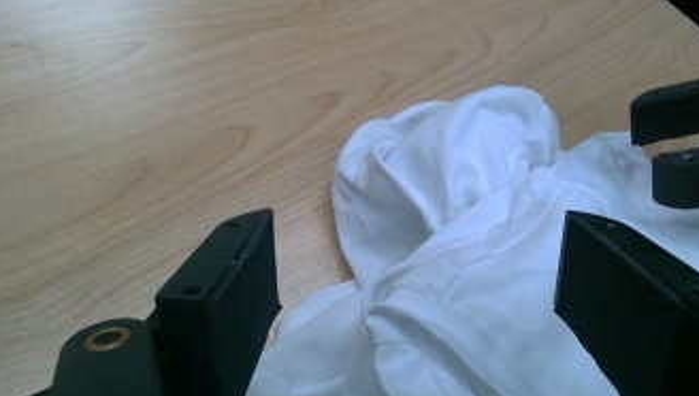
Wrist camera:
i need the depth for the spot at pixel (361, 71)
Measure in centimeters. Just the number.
24.0
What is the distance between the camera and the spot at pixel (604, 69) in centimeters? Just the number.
29.7
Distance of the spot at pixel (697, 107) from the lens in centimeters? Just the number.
19.0
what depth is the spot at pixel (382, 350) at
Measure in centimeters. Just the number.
10.4
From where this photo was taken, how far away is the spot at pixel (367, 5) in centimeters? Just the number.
27.2
